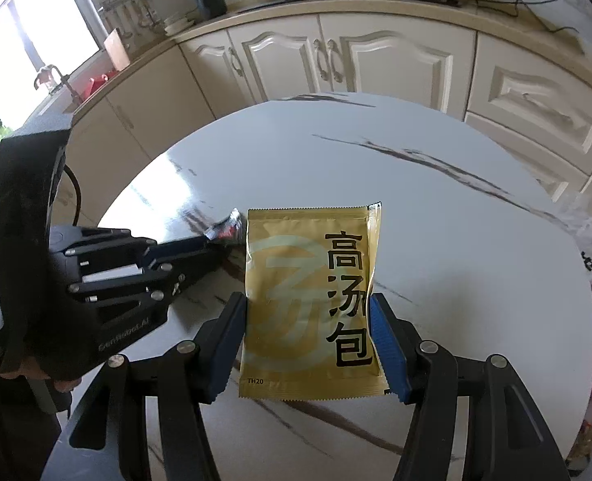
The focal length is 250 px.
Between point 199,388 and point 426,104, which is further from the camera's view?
point 426,104

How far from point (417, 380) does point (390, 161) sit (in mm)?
184

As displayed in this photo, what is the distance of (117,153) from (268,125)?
105.1 centimetres

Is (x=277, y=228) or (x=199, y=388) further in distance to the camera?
(x=277, y=228)

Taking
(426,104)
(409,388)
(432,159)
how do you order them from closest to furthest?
(409,388), (432,159), (426,104)

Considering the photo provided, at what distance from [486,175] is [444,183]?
48mm

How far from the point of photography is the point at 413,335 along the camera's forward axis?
0.291ft

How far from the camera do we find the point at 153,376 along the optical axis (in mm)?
69

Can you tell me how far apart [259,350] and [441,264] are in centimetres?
12.7

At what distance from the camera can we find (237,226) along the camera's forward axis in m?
0.197

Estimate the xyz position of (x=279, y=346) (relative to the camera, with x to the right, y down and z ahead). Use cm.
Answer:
(-0.9, 5.5, 12.3)

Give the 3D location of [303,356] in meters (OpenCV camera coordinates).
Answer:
(0.003, 0.060, 0.121)

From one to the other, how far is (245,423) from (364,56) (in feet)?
2.467

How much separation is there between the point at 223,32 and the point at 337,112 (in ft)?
2.696

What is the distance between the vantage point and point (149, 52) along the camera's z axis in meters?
0.786

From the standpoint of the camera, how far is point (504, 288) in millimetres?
128

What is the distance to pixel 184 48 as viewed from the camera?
2.814 feet

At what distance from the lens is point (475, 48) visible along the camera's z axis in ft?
1.045

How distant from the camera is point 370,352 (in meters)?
0.114

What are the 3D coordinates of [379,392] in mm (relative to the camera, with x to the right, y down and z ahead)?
(41, 78, 107)

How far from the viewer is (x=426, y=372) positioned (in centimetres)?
7.0

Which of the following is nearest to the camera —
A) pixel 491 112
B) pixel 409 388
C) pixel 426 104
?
pixel 409 388

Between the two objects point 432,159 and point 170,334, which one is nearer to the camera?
point 170,334
